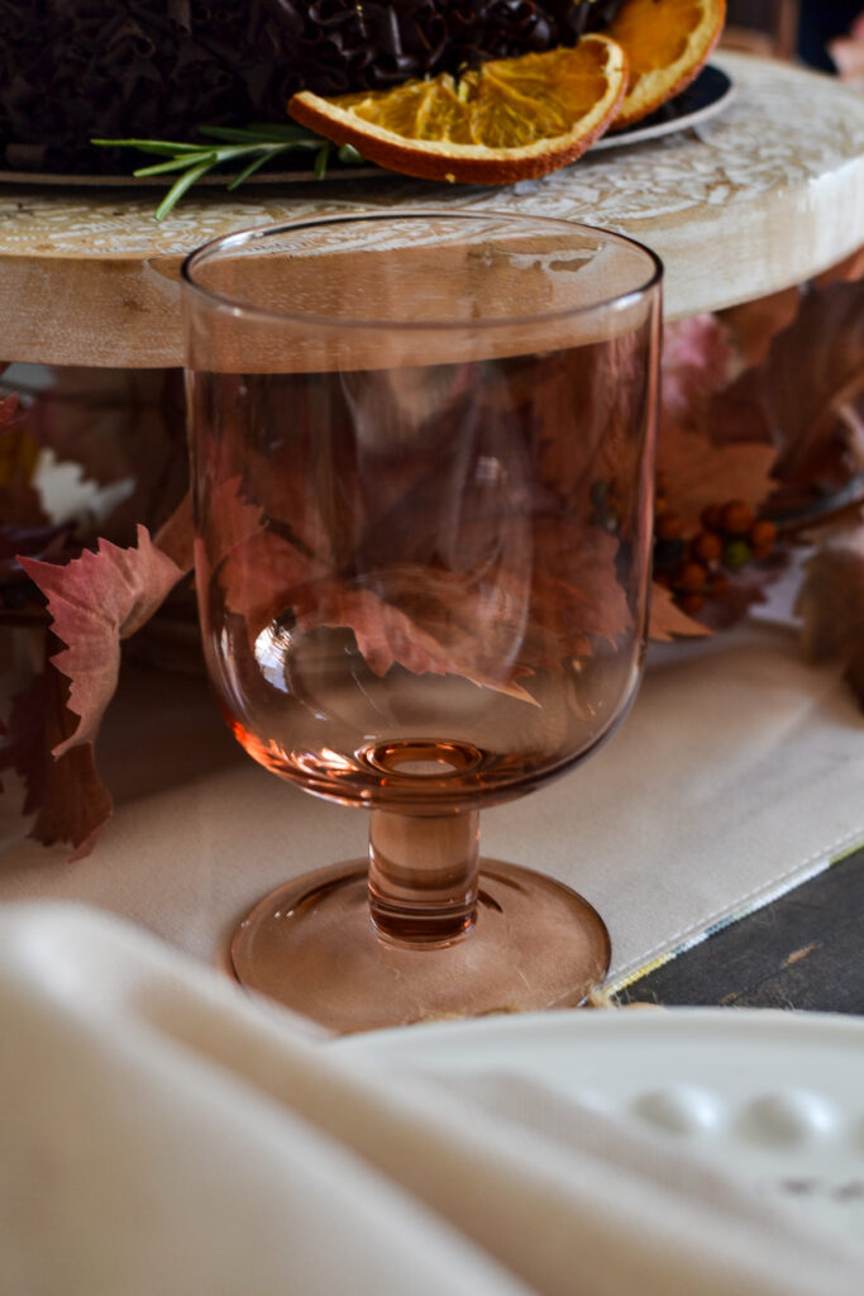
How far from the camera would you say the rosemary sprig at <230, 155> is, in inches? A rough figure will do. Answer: Roughly 18 in.
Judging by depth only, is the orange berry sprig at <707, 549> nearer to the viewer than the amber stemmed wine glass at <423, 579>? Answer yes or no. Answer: No
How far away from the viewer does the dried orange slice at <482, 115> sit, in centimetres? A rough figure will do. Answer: 46 cm, roughly.
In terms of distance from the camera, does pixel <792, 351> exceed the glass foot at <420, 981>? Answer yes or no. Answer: Yes
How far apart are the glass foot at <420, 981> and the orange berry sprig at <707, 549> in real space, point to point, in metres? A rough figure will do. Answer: Best guess: 0.15 m.
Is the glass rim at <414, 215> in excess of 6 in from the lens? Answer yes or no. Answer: Yes
